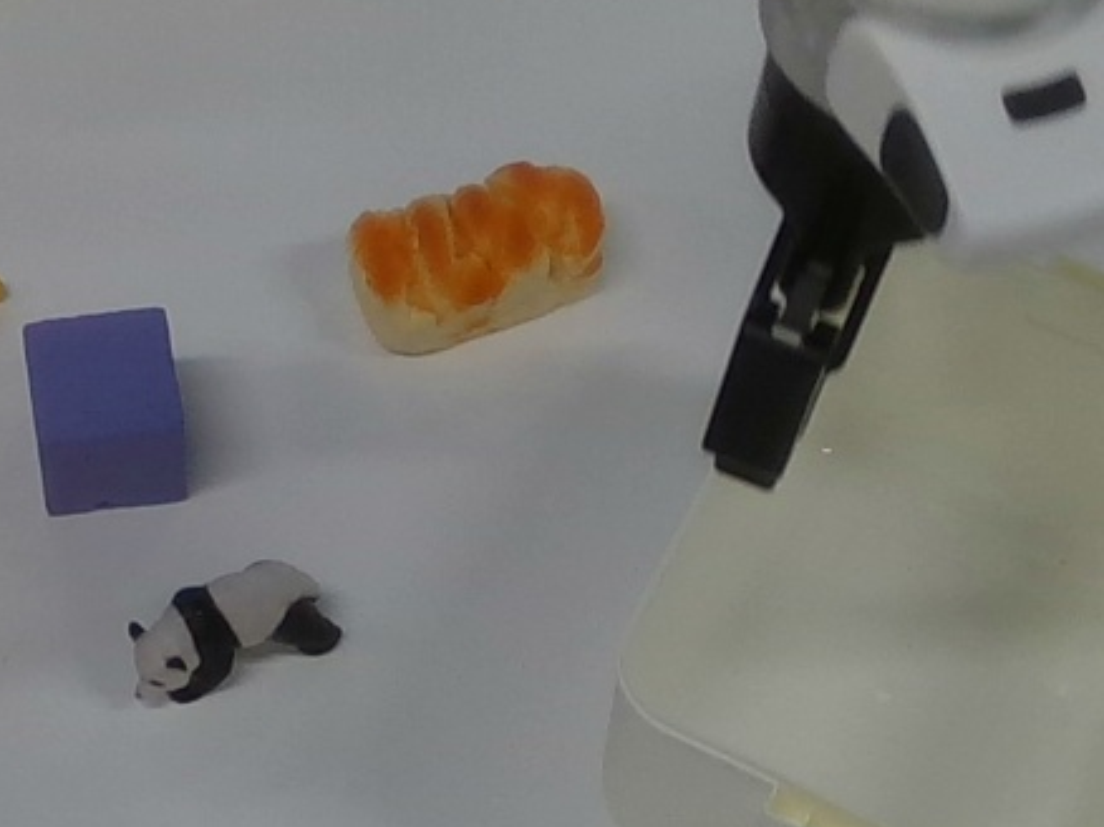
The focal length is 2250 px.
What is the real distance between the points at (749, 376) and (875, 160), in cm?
7.7
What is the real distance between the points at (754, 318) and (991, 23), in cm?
11.9
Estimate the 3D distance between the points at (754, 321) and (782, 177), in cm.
4.1
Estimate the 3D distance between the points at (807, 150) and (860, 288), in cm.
6.8
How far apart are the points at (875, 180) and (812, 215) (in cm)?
2.6
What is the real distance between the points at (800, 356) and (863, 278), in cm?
4.7
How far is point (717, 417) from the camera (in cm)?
69.3
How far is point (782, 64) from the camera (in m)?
0.63
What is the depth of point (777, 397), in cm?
67.4
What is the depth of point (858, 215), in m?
0.64
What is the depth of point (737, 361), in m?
0.67
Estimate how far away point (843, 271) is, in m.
0.67
